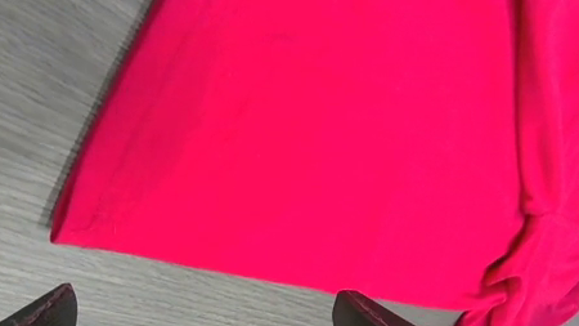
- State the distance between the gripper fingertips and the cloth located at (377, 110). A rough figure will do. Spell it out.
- Seven inches
